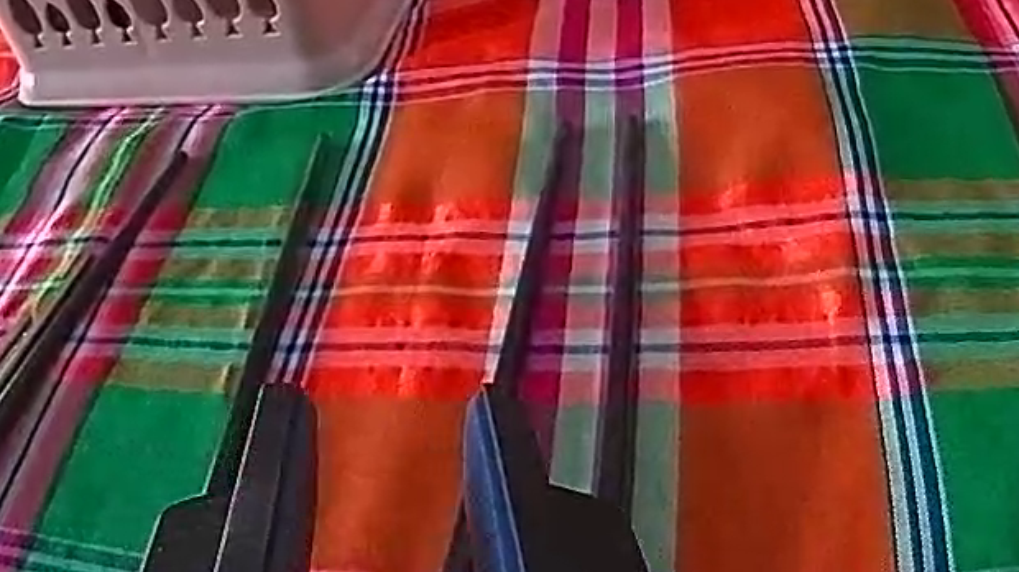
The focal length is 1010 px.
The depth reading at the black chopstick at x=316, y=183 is 28.4 cm.
